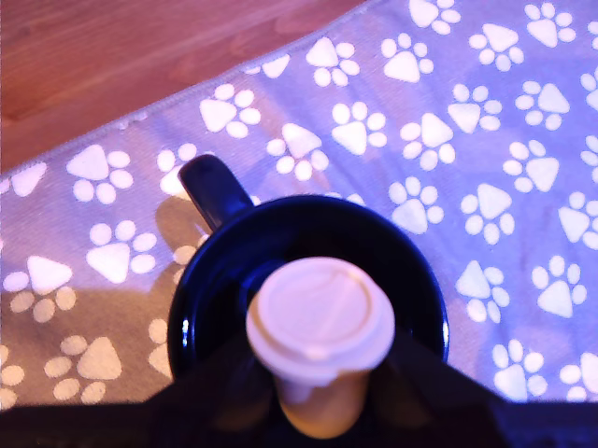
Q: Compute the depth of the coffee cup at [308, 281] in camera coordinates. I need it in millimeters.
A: roughly 108 millimeters
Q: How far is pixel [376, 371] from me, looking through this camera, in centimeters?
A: roughly 10.6 centimeters
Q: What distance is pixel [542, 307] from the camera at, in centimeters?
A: roughly 22.8 centimeters
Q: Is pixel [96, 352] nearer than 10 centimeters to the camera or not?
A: no
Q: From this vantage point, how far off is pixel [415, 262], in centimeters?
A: roughly 13.2 centimeters
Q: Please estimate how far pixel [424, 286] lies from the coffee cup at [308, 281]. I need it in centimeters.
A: roughly 4.4 centimeters
